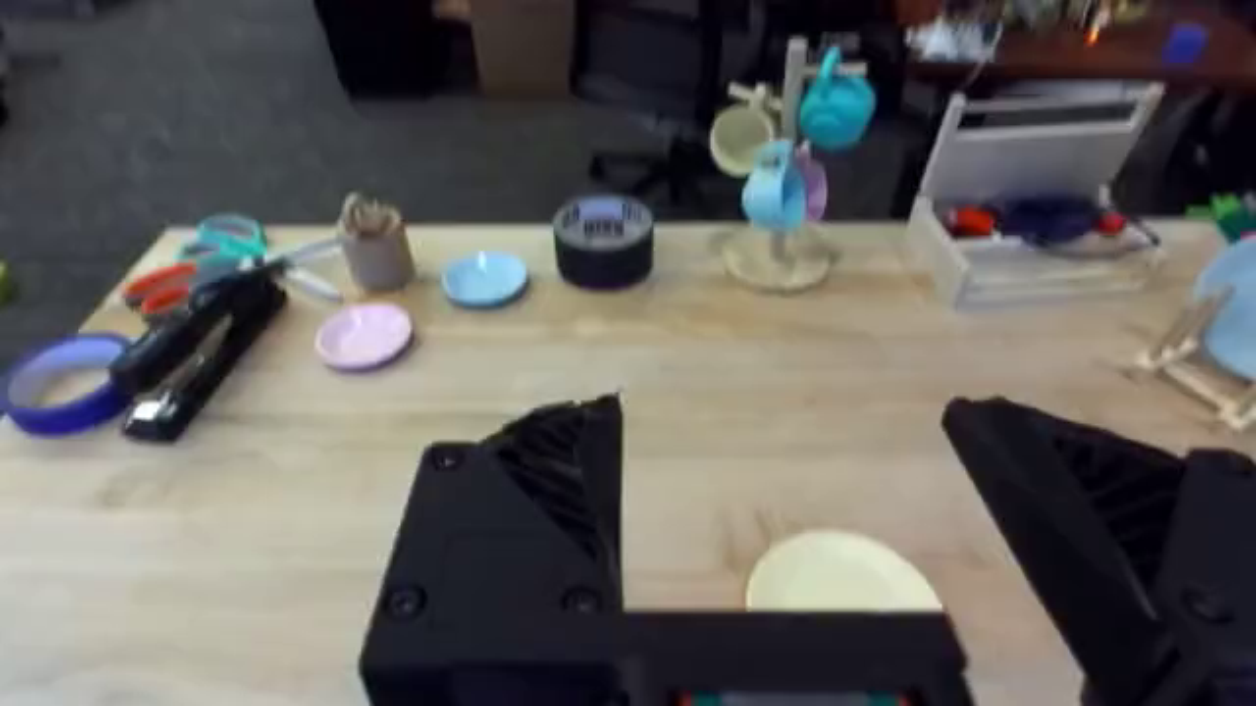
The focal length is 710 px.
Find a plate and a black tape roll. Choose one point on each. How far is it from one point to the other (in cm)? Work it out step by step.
Plate: at (364, 336), depth ~ 61.6 cm
Black tape roll: at (603, 224), depth ~ 67.7 cm
Gap in the image plane ~ 23.2 cm
Depth gap = 67.7 - 61.6 = 6.1 cm
Total distance = sqrt(gap in the image plane**2 + depth gap**2) = sqrt(23.2**2 + 6.1**2) = 24.0 cm
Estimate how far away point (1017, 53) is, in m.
1.374
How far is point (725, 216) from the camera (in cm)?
229.4
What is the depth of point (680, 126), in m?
2.047
